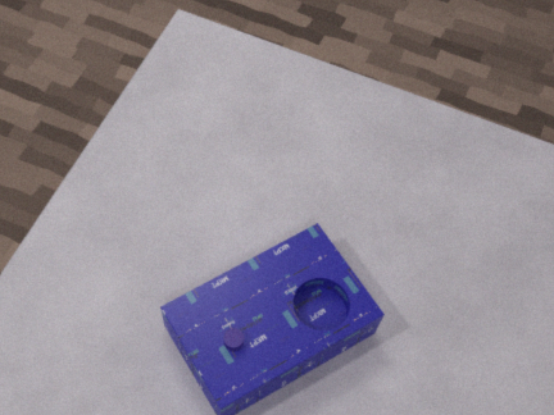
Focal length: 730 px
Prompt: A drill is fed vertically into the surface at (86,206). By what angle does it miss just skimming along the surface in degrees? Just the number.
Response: 90

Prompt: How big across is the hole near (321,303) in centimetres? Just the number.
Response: 3.9

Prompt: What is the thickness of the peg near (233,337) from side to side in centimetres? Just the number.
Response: 1.4

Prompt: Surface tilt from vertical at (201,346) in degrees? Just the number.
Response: 90

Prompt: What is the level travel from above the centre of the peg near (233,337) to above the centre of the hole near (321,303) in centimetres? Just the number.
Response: 6.7

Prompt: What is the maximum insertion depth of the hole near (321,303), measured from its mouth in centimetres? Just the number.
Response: 1.7

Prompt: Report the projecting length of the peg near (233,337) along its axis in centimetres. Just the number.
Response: 0.9

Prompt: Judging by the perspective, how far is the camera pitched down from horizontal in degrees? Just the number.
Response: 60

